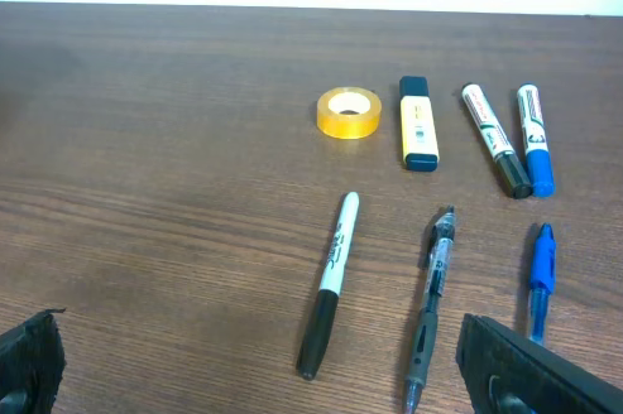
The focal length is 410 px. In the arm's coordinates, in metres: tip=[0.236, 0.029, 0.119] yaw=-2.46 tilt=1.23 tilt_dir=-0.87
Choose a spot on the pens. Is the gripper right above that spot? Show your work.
Pens: pixel (317, 333)
Going straight down, the gripper lands: below the image
Error right in the image ≈ 0.021 m
Error up in the image ≈ 0.060 m
Image right, in the arm's axes = (cos(yaw), sin(yaw)) = (cos(-2.46), sin(-2.46)) = (-0.777, -0.630)
Image up, in the arm's axes = (-sin(yaw), cos(yaw)) = (0.630, -0.777)
Move = error right × image right + error up × image up = 0.021 × (-0.777, -0.630) + 0.060 × (0.630, -0.777) = (0.021, -0.060) m
New position = tip + move = (0.236, 0.029) + (0.021, -0.060) = (0.257, -0.031) m
Length of the move = √(0.021² + (-0.060)²) = 0.064 m
Lined up (within 0.02 m)? 0.064 ≥ 0.02, so no
